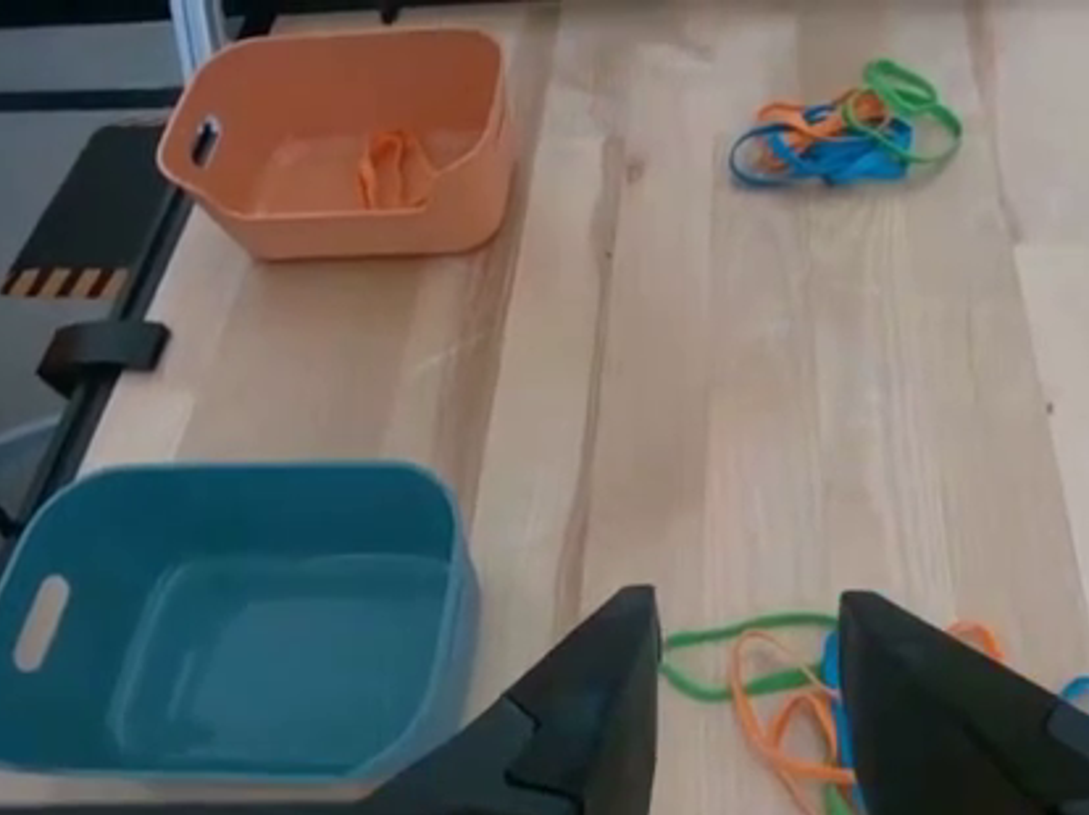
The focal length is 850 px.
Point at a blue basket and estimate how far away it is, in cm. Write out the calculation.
Location: (256, 655)
Edge pixels: (215, 466), (215, 776)
Apparent size = 776 - 466 = 310 px
Real size ~ 11.1 cm
Depth = focal length * real size / apparent size = 850 * 11.1 / 310 = 30.4 cm
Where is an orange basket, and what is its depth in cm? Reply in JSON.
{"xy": [338, 145], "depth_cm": 45.6}
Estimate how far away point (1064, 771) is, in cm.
6.3
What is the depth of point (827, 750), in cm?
29.1
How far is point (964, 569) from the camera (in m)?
0.319
